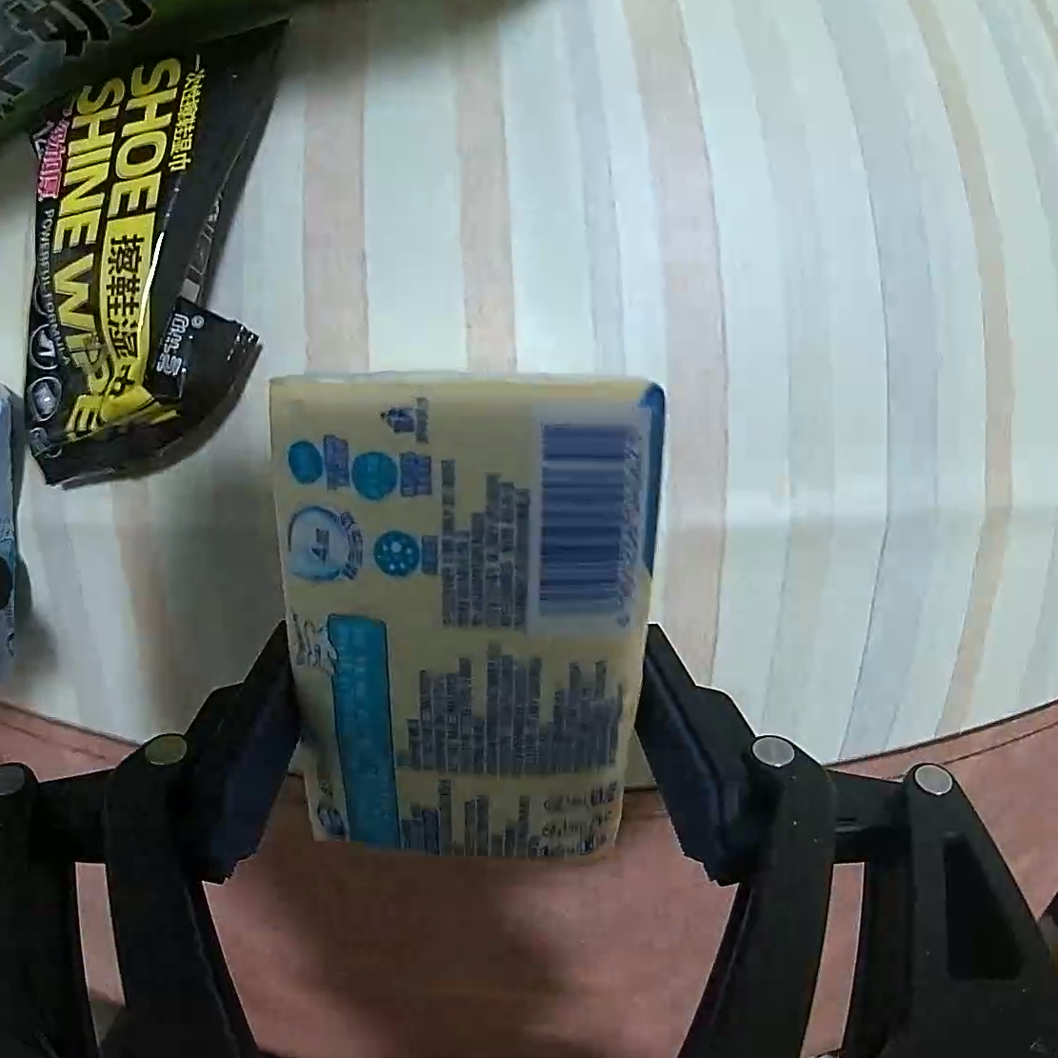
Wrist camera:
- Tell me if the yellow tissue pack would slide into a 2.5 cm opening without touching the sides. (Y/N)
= N.
